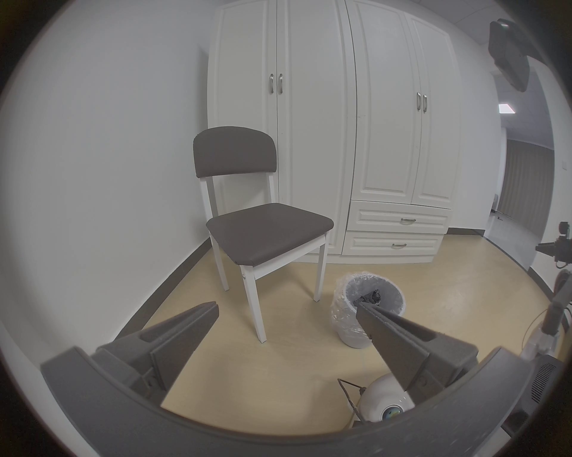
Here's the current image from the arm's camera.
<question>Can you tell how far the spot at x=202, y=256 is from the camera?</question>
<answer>The camera is separated from the spot at x=202, y=256 by 1084 millimeters.</answer>
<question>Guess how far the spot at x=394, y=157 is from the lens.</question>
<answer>In camera coordinates, the spot at x=394, y=157 has a depth of 682 millimeters.</answer>
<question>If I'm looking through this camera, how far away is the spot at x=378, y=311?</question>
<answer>Seen from the camera, the spot at x=378, y=311 lies at a depth of 75 millimeters.</answer>
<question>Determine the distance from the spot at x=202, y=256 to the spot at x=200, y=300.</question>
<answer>The distance separating the spot at x=202, y=256 and the spot at x=200, y=300 is roughly 441 millimeters.</answer>
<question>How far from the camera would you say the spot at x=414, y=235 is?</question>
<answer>Seen from the camera, the spot at x=414, y=235 lies at a depth of 844 millimeters.</answer>
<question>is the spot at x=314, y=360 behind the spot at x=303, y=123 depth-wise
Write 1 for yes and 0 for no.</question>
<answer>0</answer>
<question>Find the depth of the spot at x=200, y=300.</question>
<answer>The camera sees the spot at x=200, y=300 at a depth of 720 millimeters.</answer>
